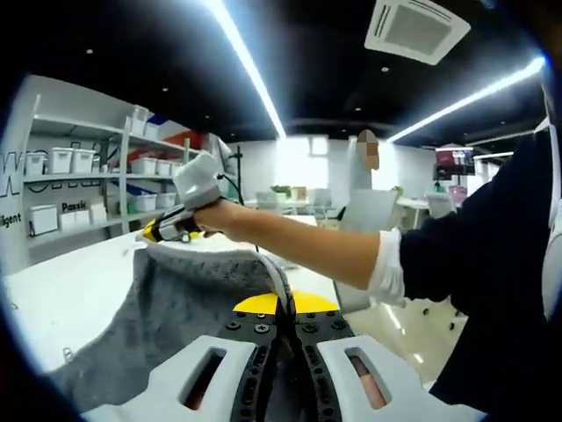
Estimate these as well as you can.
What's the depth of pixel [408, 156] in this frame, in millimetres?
Roughly 5243 millimetres.

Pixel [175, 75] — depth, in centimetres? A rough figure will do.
Roughly 180 centimetres.

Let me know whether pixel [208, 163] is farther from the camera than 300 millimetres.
No.

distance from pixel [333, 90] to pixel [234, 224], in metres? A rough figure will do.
Roughly 3.63 metres.

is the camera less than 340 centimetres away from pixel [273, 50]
Yes.

